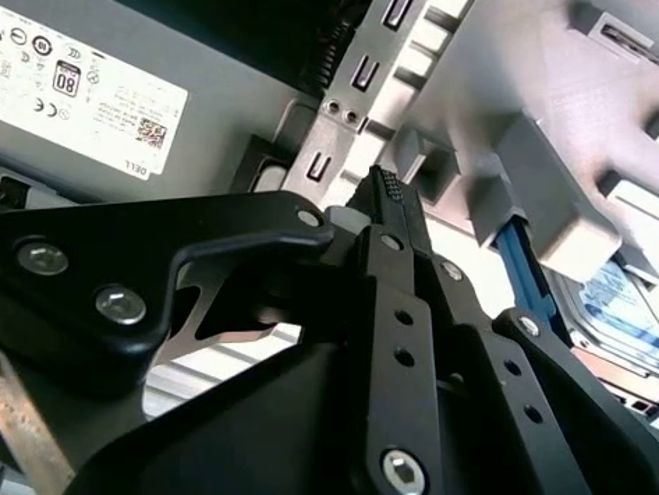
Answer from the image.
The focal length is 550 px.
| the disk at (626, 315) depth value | 30.5 cm |
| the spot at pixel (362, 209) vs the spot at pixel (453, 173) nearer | the spot at pixel (362, 209) |
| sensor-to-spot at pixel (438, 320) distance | 10.9 cm |
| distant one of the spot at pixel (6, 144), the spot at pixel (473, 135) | the spot at pixel (473, 135) |
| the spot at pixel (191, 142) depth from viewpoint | 21.1 cm |
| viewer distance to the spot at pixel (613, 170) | 36.2 cm |
